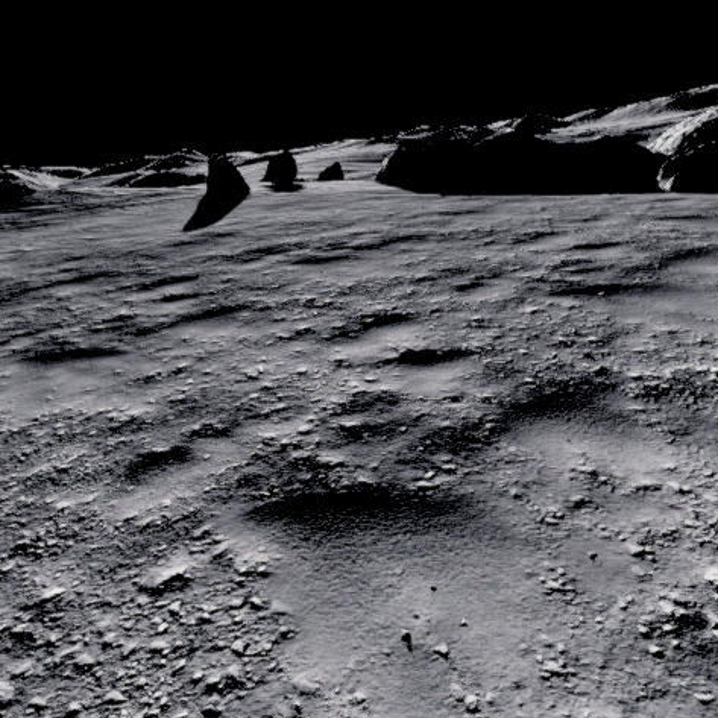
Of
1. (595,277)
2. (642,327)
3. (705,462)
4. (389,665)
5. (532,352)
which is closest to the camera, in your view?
(389,665)

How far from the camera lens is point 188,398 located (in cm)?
392

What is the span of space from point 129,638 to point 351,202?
12800 mm

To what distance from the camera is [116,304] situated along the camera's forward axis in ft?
22.1

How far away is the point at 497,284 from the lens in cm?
589

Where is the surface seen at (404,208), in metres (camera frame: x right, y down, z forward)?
(1.03, -3.54, 11.85)

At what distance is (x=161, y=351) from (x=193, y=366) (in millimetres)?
671

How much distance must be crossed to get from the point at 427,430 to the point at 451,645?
1518mm

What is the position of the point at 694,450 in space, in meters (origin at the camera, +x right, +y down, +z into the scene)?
(1.86, 0.52, 2.83)

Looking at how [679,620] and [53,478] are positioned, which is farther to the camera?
[53,478]

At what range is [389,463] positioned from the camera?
2914 millimetres

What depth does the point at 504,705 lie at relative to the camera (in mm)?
1631

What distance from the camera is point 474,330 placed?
4.69 metres

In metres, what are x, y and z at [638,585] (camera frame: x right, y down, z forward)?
(1.14, 0.94, 2.03)

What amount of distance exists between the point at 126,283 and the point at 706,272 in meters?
7.92

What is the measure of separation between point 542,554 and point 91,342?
5.17 metres

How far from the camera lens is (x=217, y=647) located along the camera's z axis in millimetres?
1884

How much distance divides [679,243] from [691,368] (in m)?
3.84

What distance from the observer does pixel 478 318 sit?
4966 mm

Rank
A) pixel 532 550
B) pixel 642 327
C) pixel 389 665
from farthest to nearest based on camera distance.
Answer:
1. pixel 642 327
2. pixel 532 550
3. pixel 389 665

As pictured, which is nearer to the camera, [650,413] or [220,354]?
[650,413]

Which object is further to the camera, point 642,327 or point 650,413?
point 642,327

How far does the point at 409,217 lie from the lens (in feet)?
34.9
